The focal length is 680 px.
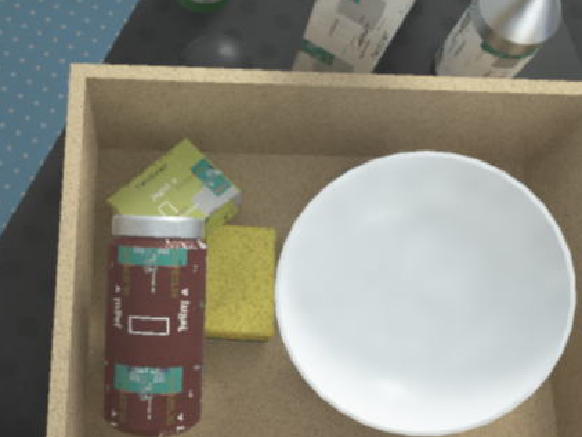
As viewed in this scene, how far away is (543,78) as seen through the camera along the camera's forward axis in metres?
0.682

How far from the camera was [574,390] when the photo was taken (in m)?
0.557

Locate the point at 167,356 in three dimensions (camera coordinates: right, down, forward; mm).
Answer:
(-80, 90, 433)

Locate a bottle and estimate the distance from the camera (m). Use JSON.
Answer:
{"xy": [506, 22], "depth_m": 0.565}

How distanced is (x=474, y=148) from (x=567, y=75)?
13.8 cm

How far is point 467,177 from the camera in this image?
0.489 m

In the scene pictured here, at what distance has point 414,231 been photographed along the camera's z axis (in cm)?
52.5

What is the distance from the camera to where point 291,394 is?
542mm

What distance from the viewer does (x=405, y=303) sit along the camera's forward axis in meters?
0.527

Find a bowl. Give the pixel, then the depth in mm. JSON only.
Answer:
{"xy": [425, 293], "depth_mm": 526}

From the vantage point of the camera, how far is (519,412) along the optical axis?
574 millimetres

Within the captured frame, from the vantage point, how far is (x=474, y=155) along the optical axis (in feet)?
2.083

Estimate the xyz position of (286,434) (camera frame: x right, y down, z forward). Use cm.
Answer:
(-0.3, 17.1, 53.1)
